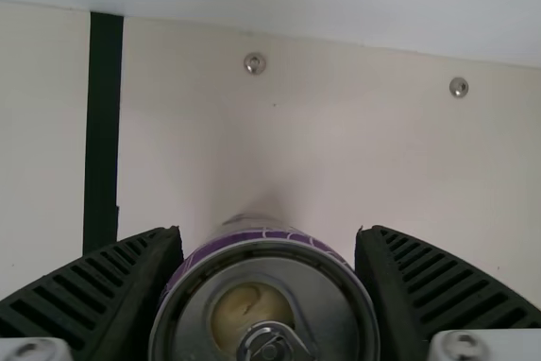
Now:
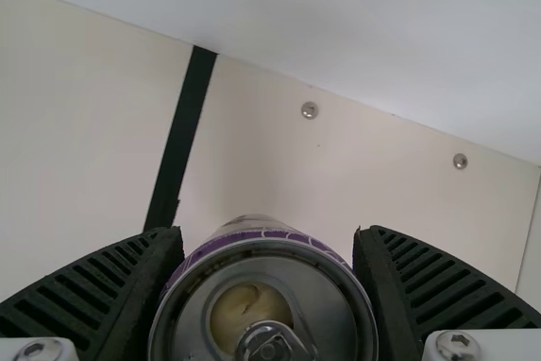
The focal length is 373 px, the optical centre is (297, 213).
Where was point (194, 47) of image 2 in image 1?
[92, 14]
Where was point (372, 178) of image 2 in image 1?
[348, 130]
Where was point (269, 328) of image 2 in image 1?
moved
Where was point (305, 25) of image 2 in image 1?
out of view
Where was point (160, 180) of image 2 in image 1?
[89, 185]
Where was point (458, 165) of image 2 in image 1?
[457, 93]
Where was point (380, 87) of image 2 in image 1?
[330, 11]
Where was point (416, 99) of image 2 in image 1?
[382, 17]
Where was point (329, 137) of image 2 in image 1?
[286, 91]
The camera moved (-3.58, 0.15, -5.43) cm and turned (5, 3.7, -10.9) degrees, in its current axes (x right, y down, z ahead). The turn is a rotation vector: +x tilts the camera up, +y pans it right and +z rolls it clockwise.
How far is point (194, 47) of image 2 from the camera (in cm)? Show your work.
In image 1: (92, 14)
Lens distortion: small
Corrected for the turn = (92, 14) rotated by (-5, -3.7, 10.9) degrees = (109, 12)
Parallax in x = 109 − 194 = -85 px
Pixels from centre = 109 − 297 = -188 px
Depth = (focal length × move right − pixels from centre × move ahead) ÷ parallax = (373 × (-3.58) − (-188) × (-5.43)) ÷ (-85) = (-1335.34 − 1020.84) ÷ (-85) = -2356.18 ÷ (-85) = 27.7 cm
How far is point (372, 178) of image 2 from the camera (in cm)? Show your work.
In image 1: (348, 130)
Lens distortion: small
Corrected for the turn = (348, 130) rotated by (-5, -3.7, 10.9) degrees = (335, 172)
Parallax in x = 335 − 372 = -37 px
Pixels from centre = 335 − 297 = 38 px
Depth = (focal length × move right − pixels from centre × move ahead) ÷ parallax = (373 × (-3.58) − 38 × (-5.43)) ÷ (-37) = (-1335.34 − (-206.34)) ÷ (-37) = -1129 ÷ (-37) = 30.5 cm
